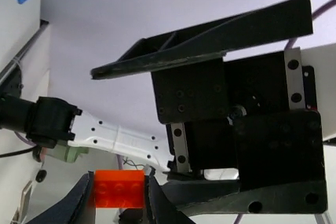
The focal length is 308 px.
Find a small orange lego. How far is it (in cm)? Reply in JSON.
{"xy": [119, 190], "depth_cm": 14.1}
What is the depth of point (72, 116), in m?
0.548
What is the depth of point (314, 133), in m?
0.177
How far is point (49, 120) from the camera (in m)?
0.533
